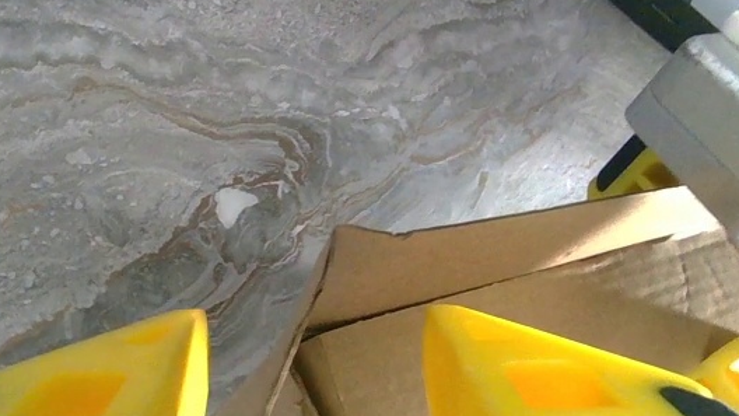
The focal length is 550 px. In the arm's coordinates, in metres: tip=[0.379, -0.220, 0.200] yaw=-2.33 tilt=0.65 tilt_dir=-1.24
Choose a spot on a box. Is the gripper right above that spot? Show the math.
Box: at (631, 276)
Going straight down, the gripper lands at: (188, 248)
Error right in the picture ≈ 0.119 m
Error up in the picture ≈ -0.002 m
Picture right, in the arm's axes = (cos(yaw), sin(yaw)) = (cos(-2.33), sin(-2.33)) = (-0.688, -0.725)
Picture up, in the arm's axes = (-sin(yaw), cos(yaw)) = (0.725, -0.688)
Move = error right × picture right + error up × picture up = 0.119 × (-0.688, -0.725) + (-0.002) × (0.725, -0.688) = (-0.083, -0.085) m
Target = tip + move = (0.379, -0.220) + (-0.083, -0.085) = (0.296, -0.305) m
Distance to move = √((-0.083)² + (-0.085)²) = 0.119 m
Lined up (within 0.02 m)? 0.119 ≥ 0.02, so no
